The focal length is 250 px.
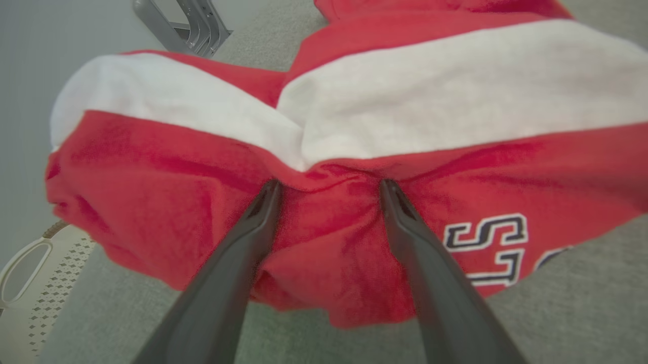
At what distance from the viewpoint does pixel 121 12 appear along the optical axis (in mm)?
395

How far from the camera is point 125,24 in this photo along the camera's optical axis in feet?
1.334

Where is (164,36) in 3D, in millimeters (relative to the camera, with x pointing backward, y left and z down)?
(-478, 320, -279)

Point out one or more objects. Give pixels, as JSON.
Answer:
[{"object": "pale perforated container", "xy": [30, 282]}]

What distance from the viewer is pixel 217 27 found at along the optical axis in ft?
1.817

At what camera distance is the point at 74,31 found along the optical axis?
13.46 inches

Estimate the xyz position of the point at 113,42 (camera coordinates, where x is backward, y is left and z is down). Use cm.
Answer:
(-39.7, 35.7, -22.5)

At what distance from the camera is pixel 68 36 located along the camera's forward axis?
1.102ft

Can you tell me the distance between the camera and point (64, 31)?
32.9cm

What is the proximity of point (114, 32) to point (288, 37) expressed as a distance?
0.442m

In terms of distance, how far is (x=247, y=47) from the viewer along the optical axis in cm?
15.7

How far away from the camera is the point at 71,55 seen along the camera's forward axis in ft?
1.135
